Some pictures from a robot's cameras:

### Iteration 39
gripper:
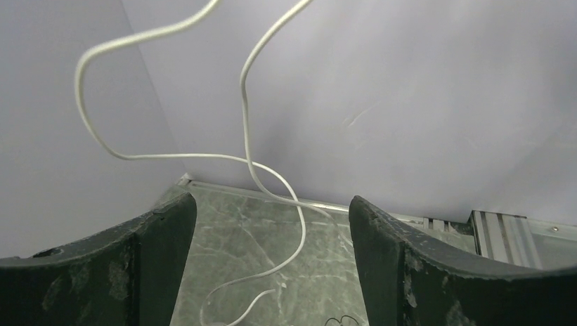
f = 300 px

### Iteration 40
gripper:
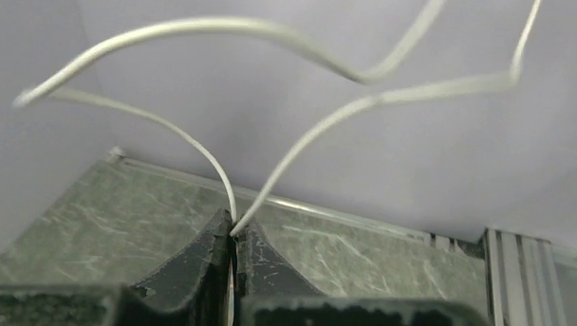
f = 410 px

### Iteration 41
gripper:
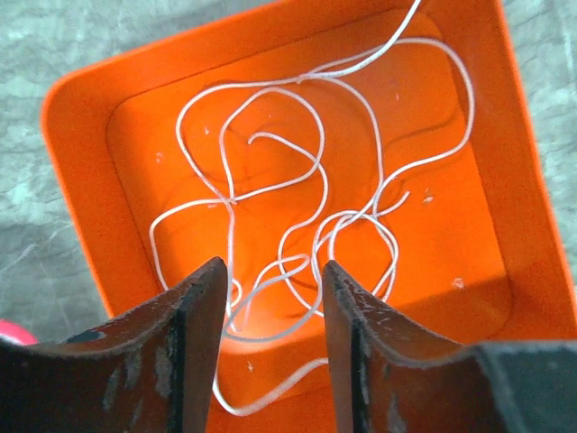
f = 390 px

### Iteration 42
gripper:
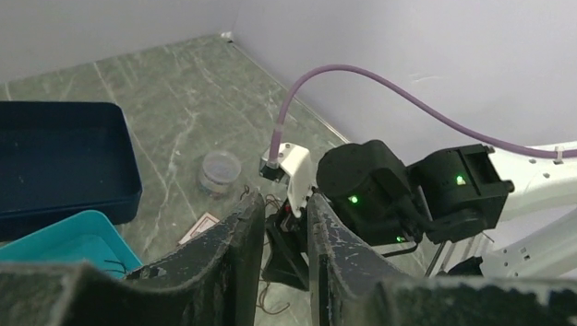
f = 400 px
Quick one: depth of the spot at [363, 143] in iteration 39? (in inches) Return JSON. {"value_in": 24.1}
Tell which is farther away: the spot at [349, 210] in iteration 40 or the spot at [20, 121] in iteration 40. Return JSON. {"value": "spot at [349, 210] in iteration 40"}
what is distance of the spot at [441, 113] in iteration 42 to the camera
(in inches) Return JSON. {"value_in": 31.5}
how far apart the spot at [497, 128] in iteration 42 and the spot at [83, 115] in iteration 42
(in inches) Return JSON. {"value_in": 28.6}
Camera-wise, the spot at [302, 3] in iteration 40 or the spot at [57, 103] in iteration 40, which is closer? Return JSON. {"value": "spot at [302, 3] in iteration 40"}
